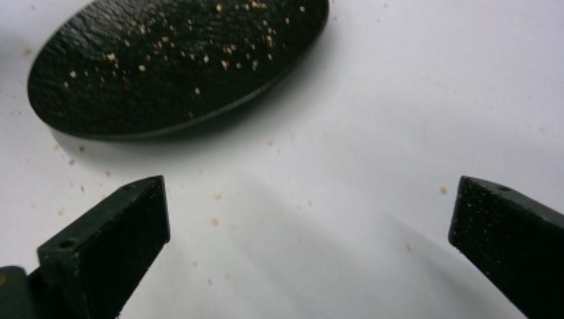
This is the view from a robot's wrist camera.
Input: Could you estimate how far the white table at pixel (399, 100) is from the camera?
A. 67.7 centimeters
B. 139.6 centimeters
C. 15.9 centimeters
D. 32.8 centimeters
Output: C
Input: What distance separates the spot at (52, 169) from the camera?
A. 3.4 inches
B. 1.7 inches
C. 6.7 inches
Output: C
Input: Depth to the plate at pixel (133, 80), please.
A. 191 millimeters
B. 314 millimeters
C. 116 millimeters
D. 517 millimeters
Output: A
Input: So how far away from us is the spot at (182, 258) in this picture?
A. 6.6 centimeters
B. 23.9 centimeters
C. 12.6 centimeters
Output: C
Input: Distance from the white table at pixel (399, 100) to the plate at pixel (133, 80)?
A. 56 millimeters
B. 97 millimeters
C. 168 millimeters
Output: C
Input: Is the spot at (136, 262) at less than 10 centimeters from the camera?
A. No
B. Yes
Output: B
